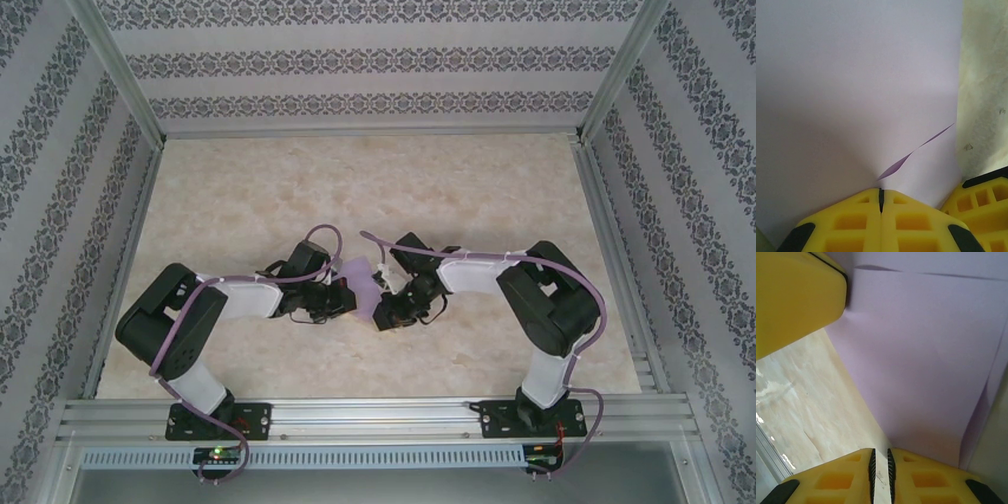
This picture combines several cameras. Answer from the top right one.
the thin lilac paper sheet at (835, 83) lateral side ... left
